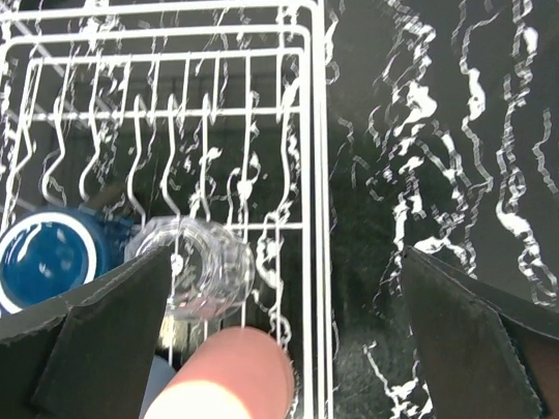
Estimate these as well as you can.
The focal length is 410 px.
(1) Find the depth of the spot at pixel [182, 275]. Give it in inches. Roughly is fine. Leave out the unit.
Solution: 10
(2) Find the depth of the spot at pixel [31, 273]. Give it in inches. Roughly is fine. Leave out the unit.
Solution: 11
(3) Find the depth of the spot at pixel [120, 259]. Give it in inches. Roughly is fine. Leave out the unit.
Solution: 11
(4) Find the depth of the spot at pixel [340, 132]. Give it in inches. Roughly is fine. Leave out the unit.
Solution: 15
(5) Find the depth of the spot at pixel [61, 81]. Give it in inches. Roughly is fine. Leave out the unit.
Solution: 17
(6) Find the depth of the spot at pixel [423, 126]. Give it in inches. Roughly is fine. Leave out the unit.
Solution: 15
